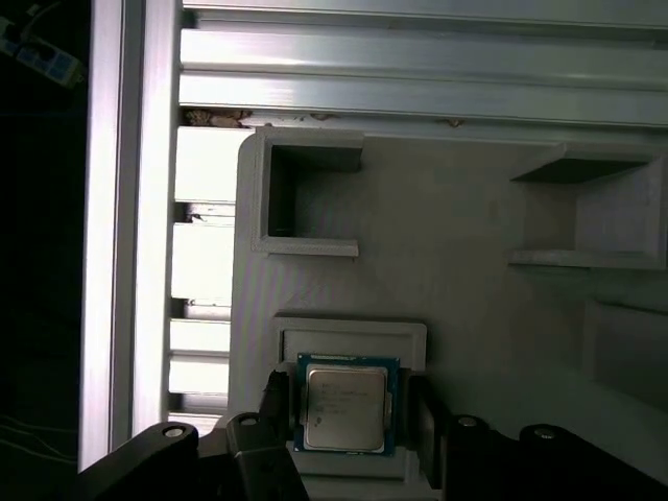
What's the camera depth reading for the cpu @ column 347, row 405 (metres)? About 0.151 m
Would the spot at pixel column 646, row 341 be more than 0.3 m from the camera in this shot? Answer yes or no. No
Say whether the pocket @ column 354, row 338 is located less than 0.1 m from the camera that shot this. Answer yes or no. No
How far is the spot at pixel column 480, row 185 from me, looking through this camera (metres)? About 0.162 m
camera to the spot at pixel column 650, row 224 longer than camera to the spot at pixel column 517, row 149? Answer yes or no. No
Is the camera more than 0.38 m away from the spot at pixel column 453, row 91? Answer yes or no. No
